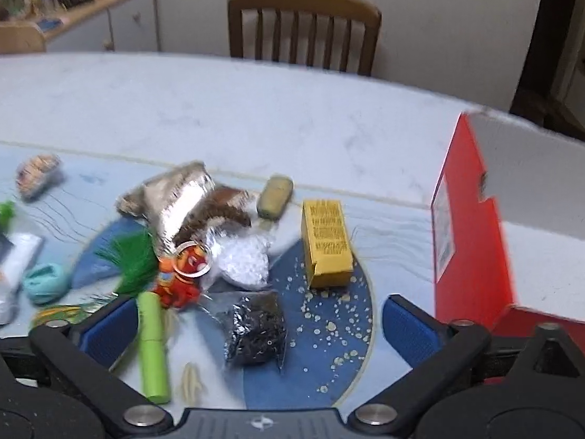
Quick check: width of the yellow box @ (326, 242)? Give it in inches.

From the image, the width of the yellow box @ (326, 242) is estimated at 1.4 in.

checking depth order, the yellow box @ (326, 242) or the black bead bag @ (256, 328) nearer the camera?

Between the yellow box @ (326, 242) and the black bead bag @ (256, 328), the one that comes first in depth is the black bead bag.

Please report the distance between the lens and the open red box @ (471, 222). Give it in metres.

The camera is separated from the open red box @ (471, 222) by 0.244 m.

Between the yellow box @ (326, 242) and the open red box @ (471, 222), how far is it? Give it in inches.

The Euclidean distance from the open red box @ (471, 222) to the yellow box @ (326, 242) measures 4.3 in.

